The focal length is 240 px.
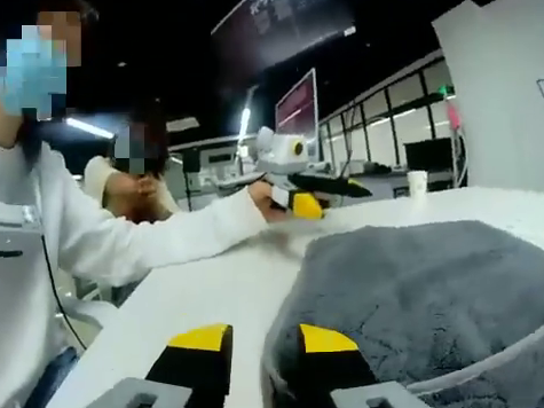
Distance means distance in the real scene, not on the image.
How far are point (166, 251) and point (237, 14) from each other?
854mm

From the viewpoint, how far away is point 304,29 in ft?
1.74

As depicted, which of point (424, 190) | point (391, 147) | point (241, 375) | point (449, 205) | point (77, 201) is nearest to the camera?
point (241, 375)

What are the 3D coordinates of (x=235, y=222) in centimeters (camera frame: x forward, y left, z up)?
(41.7, 6.3, -3.3)

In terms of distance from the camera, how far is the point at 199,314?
0.22 meters

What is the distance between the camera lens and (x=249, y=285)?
0.917ft

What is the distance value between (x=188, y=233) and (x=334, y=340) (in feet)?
1.21

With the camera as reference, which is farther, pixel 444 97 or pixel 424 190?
pixel 444 97

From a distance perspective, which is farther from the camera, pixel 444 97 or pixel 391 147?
pixel 391 147

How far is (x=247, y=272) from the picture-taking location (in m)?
0.32

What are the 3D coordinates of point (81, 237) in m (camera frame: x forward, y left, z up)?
(0.329, 0.333, -0.056)

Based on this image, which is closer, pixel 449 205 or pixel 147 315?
pixel 147 315

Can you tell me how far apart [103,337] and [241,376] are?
152 millimetres

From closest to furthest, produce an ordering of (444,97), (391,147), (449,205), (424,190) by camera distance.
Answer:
(449,205)
(424,190)
(444,97)
(391,147)

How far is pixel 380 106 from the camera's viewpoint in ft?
14.39

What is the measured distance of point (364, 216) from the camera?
1.797 feet

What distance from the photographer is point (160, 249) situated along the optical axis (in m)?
0.40

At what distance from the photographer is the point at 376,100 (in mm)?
4496

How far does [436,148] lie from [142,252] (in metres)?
3.76

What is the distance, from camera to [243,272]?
1.063 feet

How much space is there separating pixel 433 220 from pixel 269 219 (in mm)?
327

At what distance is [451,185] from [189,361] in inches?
119.29

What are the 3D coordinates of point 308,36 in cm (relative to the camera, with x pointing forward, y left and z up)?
(52.9, -10.4, 44.6)
